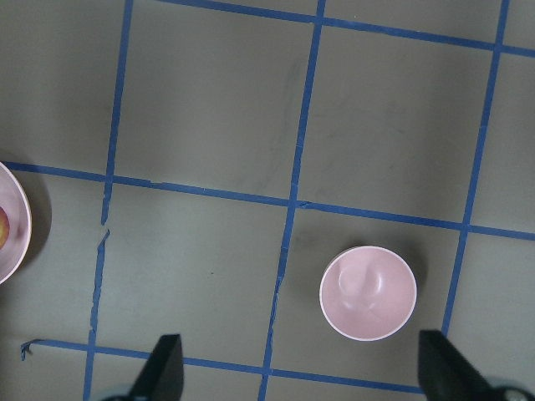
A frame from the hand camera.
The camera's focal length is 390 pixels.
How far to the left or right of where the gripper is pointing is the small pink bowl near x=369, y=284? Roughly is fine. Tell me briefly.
Around 120 mm right.
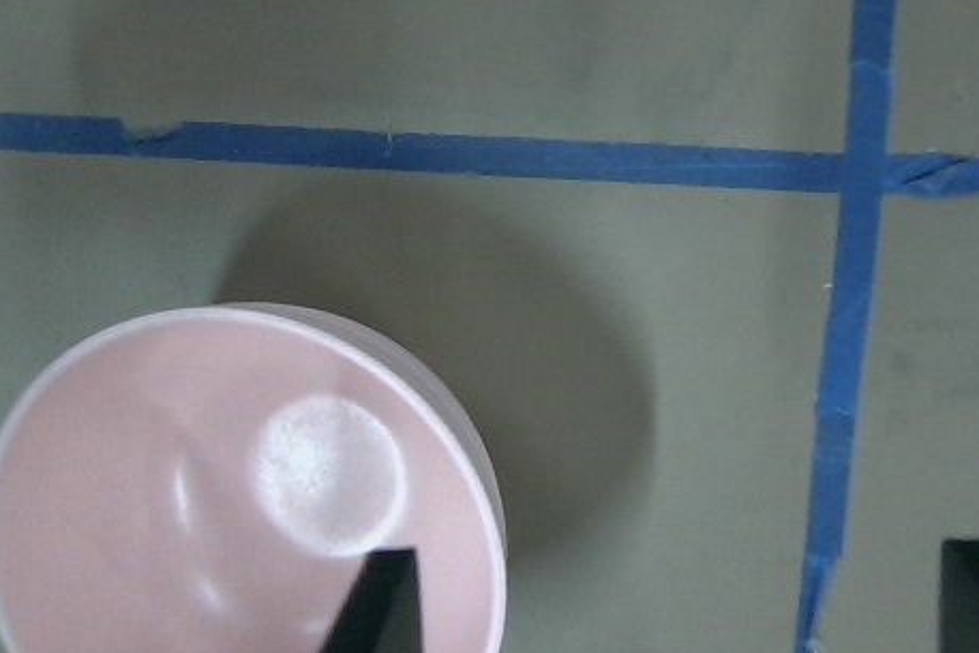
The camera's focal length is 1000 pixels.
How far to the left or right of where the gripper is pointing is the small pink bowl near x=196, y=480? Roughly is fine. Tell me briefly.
Around 123 mm left.
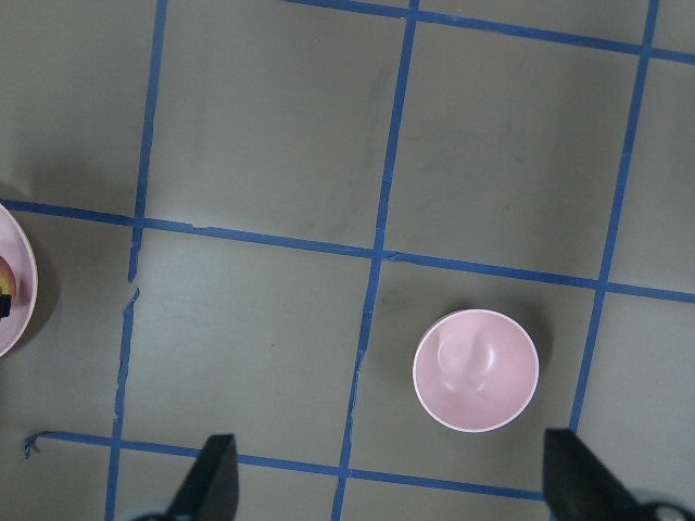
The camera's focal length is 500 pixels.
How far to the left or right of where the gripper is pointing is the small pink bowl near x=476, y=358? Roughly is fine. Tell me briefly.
Around 117 mm right.
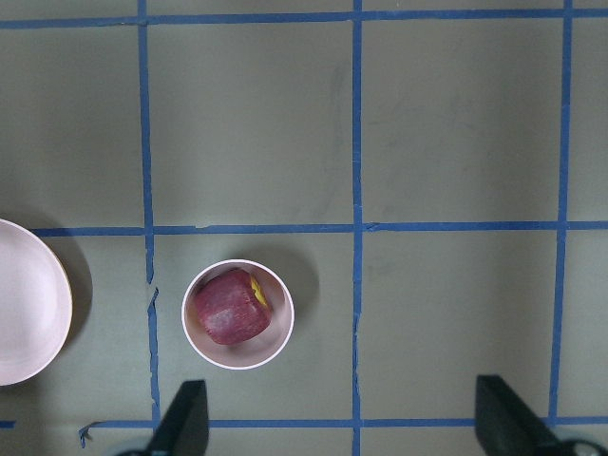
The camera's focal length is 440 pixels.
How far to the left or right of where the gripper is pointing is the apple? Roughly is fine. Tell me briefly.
Around 95 mm left.
